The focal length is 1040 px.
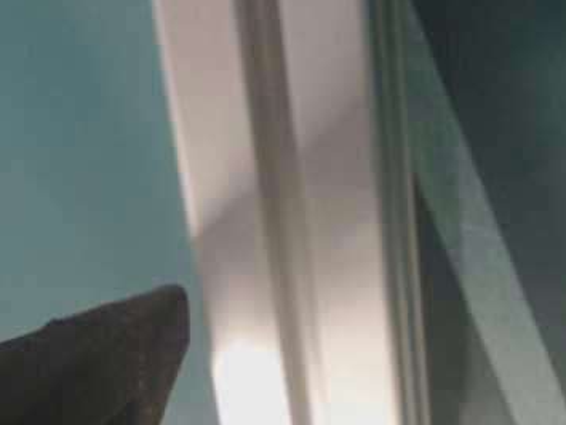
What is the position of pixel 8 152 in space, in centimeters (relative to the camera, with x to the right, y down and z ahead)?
(-5.6, -1.2, 21.7)

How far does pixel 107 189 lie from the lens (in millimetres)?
216

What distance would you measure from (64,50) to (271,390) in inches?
3.35

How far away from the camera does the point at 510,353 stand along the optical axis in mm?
215

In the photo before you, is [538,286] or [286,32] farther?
[538,286]

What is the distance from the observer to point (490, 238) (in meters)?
0.208

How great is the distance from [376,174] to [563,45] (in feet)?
0.213

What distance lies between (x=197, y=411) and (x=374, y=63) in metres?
0.111

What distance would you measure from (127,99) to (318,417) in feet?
0.259

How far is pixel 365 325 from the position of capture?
15.6 centimetres

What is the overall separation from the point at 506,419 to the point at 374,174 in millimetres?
95

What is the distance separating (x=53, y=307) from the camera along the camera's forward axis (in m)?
0.227

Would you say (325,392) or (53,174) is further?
(53,174)

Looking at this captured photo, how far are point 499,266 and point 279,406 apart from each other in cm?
6.8

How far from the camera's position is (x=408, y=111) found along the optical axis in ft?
0.661

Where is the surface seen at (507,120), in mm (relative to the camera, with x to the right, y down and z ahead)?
(43, -18, 199)

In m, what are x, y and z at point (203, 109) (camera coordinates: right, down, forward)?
(-0.011, -0.014, 0.147)

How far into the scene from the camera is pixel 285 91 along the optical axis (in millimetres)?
149

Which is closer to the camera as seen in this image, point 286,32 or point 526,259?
point 286,32

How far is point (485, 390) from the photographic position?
0.719 ft

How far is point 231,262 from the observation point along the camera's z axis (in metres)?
0.155
